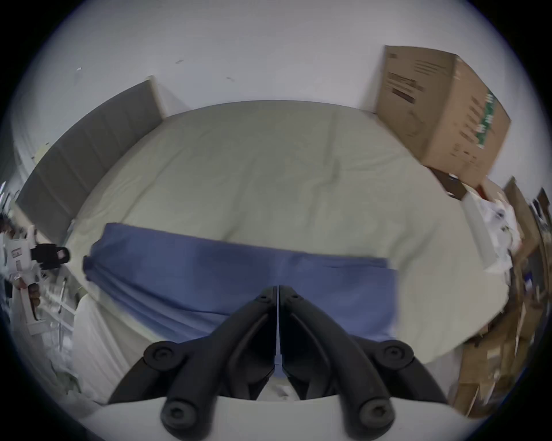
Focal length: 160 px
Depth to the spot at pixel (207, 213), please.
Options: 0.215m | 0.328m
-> 0.328m
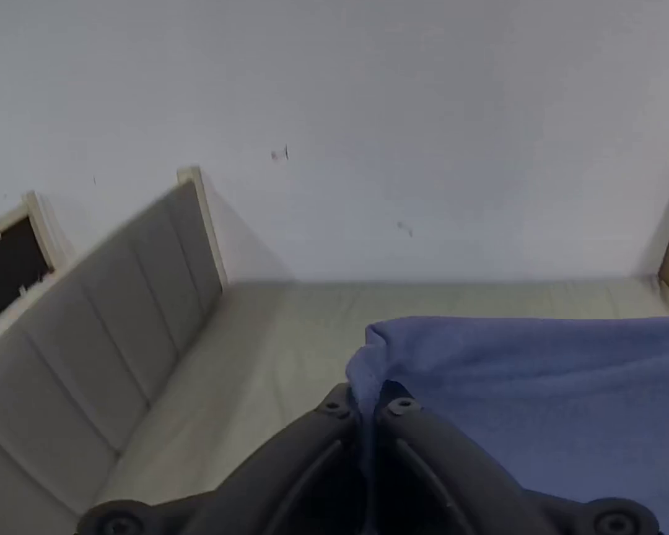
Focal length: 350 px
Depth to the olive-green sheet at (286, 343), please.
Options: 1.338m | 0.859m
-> 0.859m
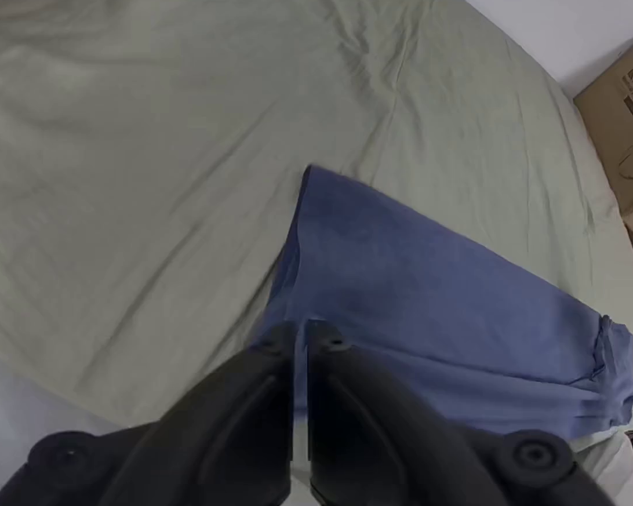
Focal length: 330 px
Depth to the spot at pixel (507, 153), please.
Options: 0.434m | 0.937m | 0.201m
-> 0.434m
